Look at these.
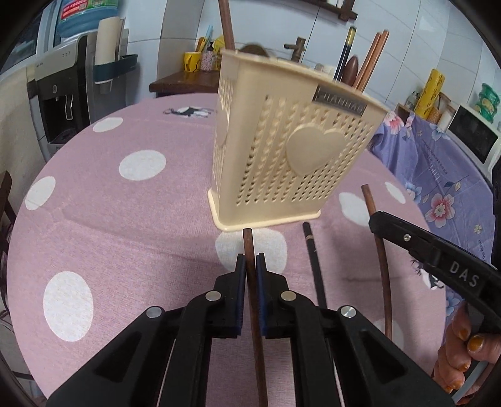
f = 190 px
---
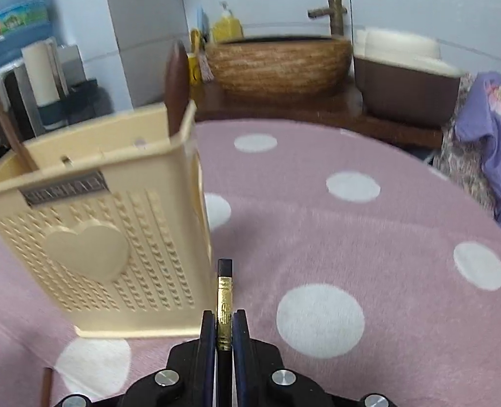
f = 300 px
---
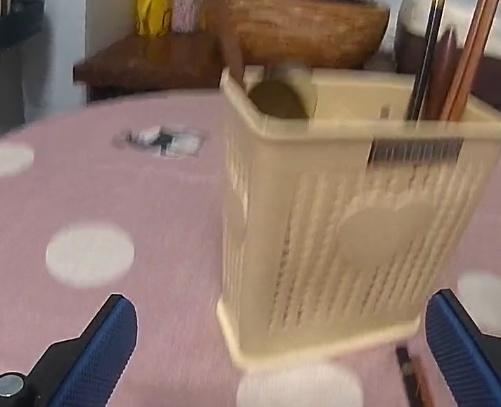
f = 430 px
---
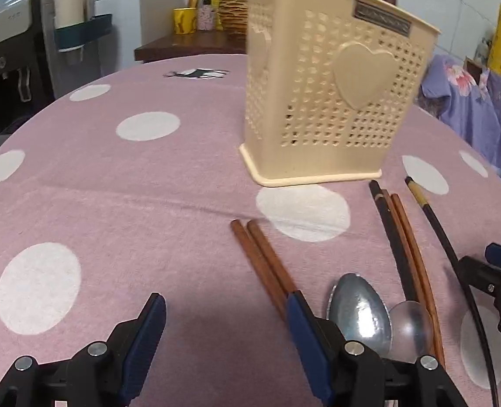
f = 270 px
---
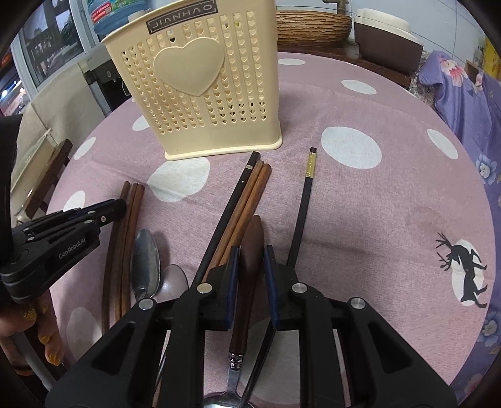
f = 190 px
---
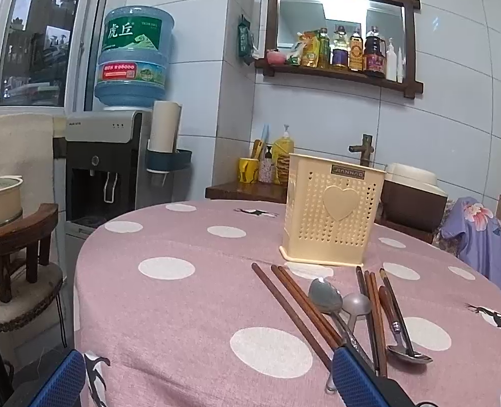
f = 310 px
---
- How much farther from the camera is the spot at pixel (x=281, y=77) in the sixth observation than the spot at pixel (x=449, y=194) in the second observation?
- 105.1 cm
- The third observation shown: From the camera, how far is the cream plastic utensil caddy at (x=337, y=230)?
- 19.1 cm
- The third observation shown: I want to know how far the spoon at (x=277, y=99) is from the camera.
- 19.0 cm
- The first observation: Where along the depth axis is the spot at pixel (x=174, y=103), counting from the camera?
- 39.0 cm
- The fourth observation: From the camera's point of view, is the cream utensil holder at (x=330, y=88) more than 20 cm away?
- nope
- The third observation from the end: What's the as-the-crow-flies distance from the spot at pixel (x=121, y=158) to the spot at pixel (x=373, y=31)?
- 22.4 cm
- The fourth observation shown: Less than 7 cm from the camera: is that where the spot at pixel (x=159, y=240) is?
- nope
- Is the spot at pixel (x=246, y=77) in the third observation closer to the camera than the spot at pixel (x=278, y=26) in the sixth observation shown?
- yep
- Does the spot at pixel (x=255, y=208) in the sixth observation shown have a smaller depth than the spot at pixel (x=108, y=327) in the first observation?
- nope
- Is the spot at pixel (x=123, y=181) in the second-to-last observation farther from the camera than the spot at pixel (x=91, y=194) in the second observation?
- yep
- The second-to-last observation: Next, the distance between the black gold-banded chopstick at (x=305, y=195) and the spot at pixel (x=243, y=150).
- 7.8 cm
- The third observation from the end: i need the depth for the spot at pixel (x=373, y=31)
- 13.2 cm
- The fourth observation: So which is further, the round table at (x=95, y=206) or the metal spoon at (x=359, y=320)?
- the round table
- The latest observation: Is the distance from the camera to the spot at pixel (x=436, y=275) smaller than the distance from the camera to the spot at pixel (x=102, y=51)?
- yep
